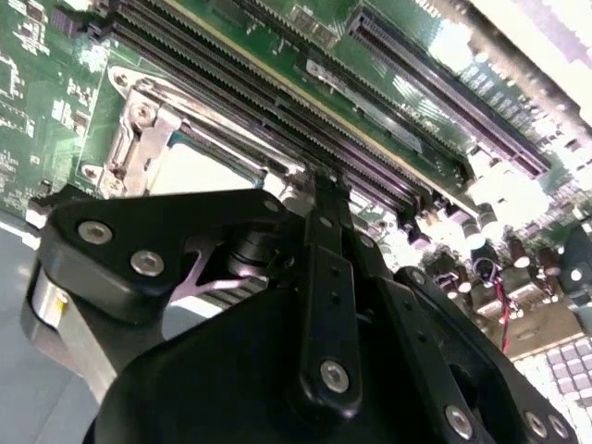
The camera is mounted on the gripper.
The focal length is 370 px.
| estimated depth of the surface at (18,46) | 0.13 metres |
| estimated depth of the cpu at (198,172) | 0.16 metres |
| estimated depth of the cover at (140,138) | 0.15 metres |
